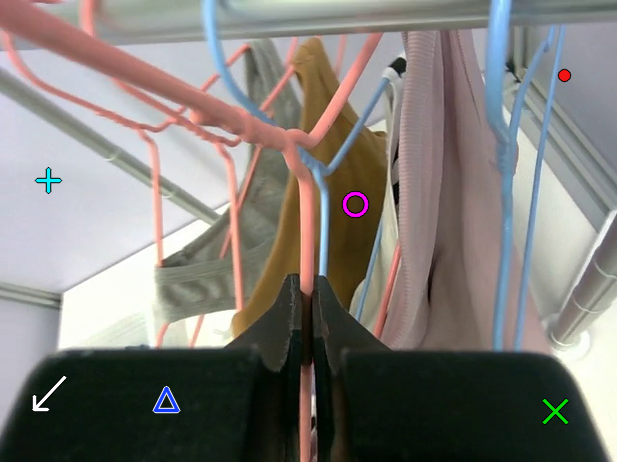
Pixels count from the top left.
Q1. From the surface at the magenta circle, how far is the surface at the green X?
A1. about 350mm

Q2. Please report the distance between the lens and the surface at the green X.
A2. about 30mm

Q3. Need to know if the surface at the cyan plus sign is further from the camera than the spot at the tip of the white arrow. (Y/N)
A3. Y

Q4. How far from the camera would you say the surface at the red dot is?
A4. about 565mm

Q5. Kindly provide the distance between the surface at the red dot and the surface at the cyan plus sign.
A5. about 859mm

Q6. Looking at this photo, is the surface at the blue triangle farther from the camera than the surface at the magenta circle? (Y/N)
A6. N

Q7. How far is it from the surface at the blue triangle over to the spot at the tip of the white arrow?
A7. about 11mm

